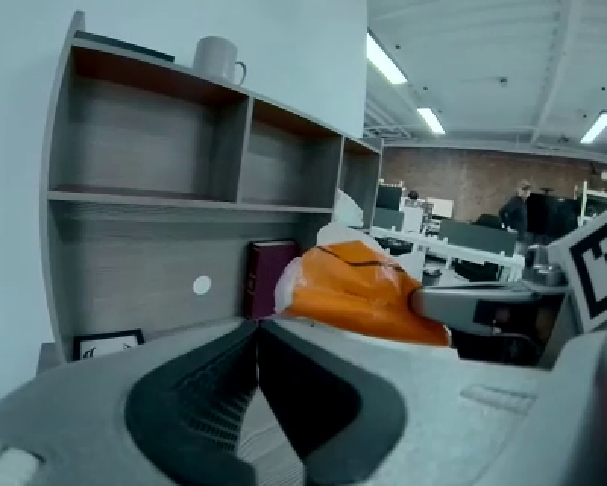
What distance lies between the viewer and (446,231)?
8.330 ft

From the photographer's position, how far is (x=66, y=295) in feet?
0.968

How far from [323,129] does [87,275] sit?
2.095 ft

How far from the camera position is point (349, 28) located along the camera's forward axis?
0.694 meters

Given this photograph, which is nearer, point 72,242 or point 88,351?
point 72,242

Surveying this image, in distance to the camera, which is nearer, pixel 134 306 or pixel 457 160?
pixel 134 306

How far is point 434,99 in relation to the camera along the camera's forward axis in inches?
131.03

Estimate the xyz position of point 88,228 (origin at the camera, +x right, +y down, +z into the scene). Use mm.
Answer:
(-392, -14, 312)

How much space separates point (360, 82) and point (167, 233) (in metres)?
0.920

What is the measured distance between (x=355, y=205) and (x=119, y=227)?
689 mm

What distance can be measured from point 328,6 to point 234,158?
0.759m

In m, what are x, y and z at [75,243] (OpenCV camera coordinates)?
(-0.413, 0.016, 0.298)

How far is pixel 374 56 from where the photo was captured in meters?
1.836

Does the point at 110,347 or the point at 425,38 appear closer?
the point at 110,347

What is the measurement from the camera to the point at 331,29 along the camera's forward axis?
625 millimetres

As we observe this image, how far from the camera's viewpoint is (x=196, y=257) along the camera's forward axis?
1.661 feet

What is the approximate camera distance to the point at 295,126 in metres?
0.555
